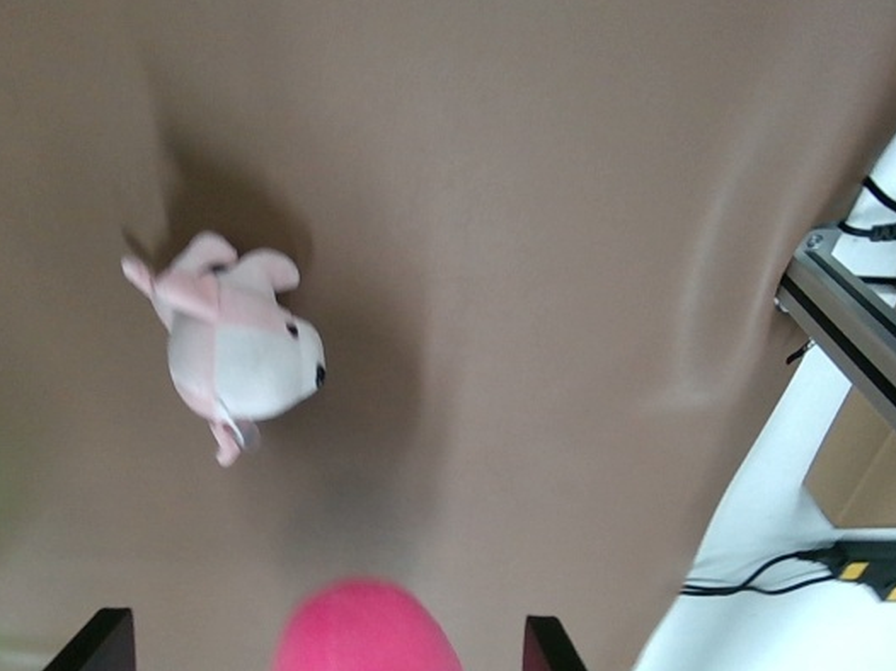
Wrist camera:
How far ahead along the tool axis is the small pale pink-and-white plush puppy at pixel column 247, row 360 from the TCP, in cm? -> 39.5
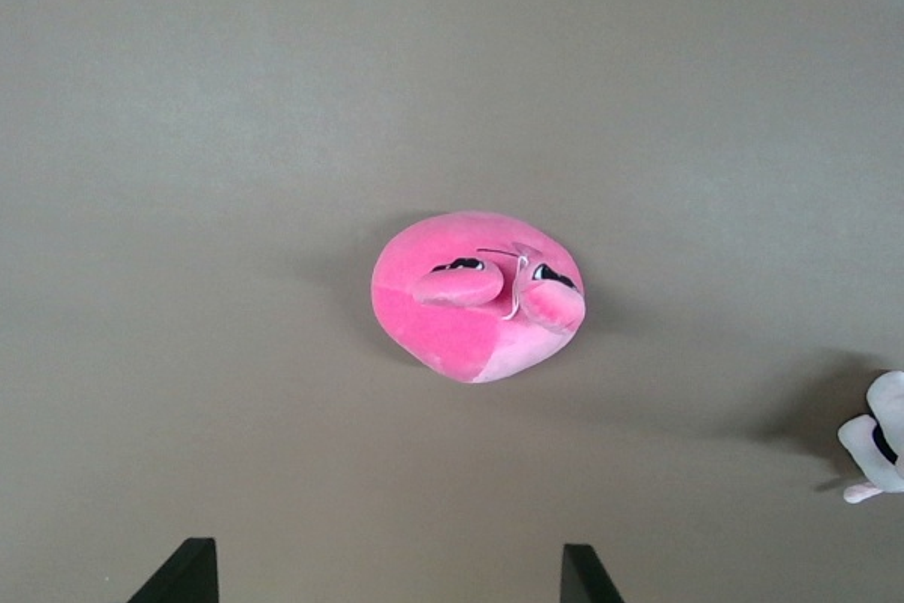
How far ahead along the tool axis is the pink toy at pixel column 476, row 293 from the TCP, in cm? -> 24.2
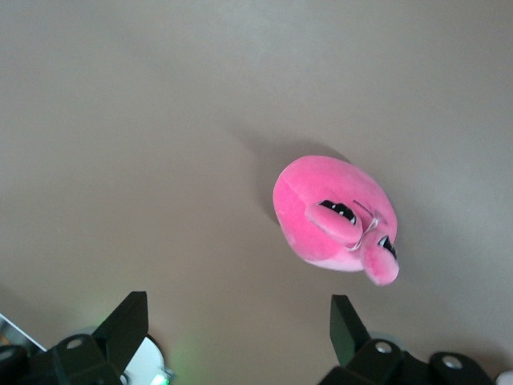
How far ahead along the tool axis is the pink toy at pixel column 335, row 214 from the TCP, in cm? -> 16.7
